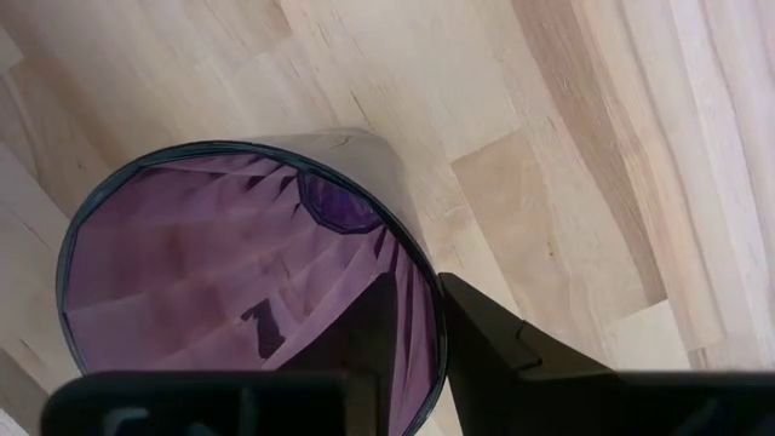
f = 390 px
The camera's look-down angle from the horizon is 72°.
